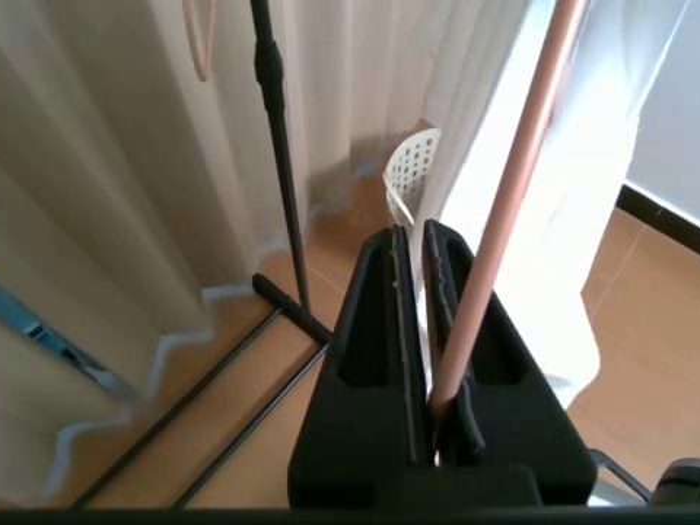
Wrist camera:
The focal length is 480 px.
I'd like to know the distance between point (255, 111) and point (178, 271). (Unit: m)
0.386
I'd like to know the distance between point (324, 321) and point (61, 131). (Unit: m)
0.748
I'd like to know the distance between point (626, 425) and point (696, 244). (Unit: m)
0.570
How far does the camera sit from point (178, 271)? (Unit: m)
1.049
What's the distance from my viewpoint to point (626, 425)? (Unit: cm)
105.7
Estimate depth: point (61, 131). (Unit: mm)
651
